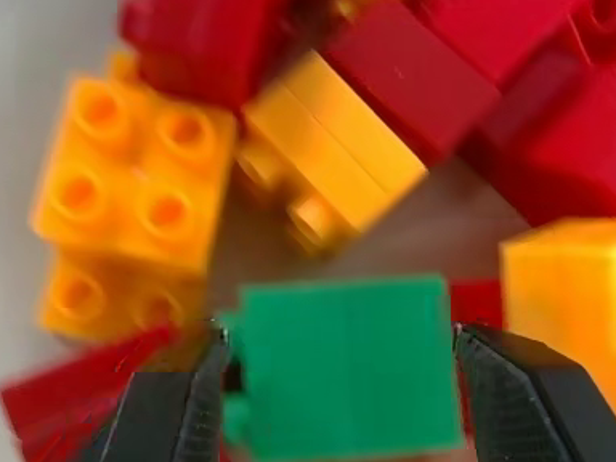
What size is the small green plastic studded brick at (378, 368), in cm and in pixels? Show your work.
Real size ~ 3.6 cm
Edge pixels: (242, 377), (455, 364)
Size in pixels = sqrt((455 - 242)**2 + (377 - 364)**2) = 213 px
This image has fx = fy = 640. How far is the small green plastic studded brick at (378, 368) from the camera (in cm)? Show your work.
Distance = focal length * real size / size in pixels = 640 * 3.6 / 213 = 10.8 cm
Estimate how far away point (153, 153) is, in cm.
11.0
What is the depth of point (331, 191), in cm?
11.1
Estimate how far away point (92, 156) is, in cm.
10.8
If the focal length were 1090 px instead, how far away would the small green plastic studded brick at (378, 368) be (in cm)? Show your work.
Distance = focal length * real size / size in pixels = 1090 * 3.6 / 213 = 18.4 cm
